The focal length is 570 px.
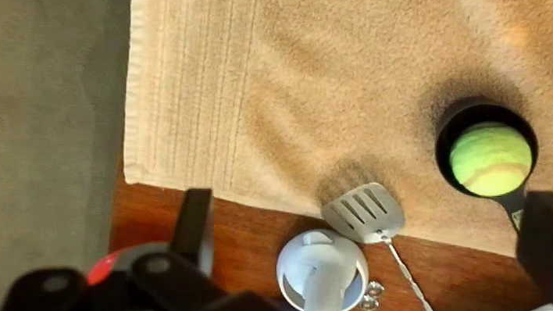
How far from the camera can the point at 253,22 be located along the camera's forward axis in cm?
49.1

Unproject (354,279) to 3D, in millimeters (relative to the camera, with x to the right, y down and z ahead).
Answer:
(78, 126, 588)

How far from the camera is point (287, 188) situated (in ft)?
1.83

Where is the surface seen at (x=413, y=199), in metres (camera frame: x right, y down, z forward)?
(0.130, 0.042, 0.553)

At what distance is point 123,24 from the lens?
127.4cm

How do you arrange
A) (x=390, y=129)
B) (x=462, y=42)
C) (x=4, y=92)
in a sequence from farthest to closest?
1. (x=4, y=92)
2. (x=390, y=129)
3. (x=462, y=42)

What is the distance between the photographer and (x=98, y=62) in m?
1.32

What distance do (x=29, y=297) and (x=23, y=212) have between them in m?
1.59

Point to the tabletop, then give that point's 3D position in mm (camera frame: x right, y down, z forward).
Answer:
(252,241), at (-25, 88, 592)

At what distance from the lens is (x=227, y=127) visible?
53.5cm

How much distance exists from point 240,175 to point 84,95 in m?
0.93

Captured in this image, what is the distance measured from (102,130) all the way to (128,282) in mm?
1358

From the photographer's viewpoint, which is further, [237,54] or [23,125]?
[23,125]

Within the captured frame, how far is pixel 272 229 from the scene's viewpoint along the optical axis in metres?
0.58

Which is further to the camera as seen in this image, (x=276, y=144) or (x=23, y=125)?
(x=23, y=125)

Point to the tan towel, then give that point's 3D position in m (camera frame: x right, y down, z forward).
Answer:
(338,36), at (0.053, -0.102, 0.490)

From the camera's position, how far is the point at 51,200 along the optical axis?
1.52 m

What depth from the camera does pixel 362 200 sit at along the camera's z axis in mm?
534

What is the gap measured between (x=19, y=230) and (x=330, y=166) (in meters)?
1.31
